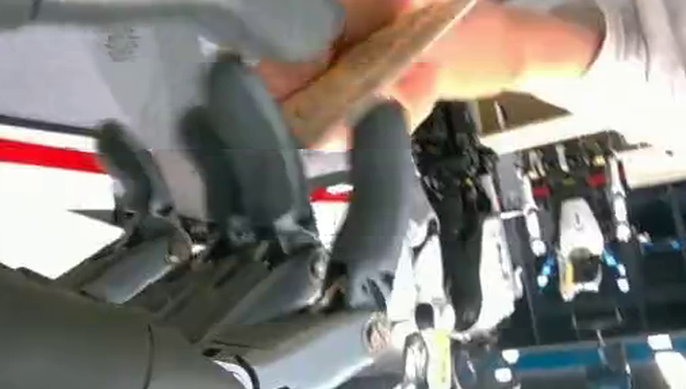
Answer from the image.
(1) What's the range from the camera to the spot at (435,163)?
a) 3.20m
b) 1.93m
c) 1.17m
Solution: b
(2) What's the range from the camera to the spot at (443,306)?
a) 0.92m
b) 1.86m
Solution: b
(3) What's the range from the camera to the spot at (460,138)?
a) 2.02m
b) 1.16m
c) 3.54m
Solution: a
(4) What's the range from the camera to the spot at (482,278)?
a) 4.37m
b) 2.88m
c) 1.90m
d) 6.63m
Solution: c
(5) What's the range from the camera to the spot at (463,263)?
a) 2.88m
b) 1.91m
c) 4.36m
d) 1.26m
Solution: b
